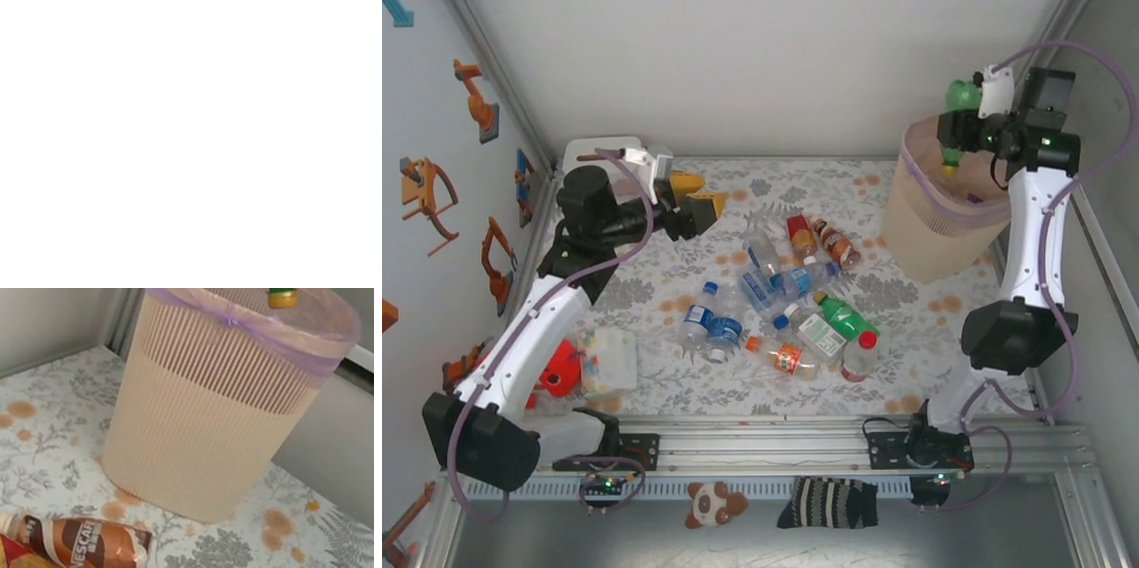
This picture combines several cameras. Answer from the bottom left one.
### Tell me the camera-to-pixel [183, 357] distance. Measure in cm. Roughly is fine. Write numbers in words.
fifty-one centimetres

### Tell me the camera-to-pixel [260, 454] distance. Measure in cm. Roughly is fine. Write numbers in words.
fifty-nine centimetres

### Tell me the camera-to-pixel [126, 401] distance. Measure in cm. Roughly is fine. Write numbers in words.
fifty-nine centimetres

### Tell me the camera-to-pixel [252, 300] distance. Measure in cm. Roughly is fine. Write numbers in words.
sixty-nine centimetres

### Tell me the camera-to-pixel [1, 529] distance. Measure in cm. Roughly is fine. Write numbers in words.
fifty-one centimetres

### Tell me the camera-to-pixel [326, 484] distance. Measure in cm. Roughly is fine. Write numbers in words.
ninety-four centimetres

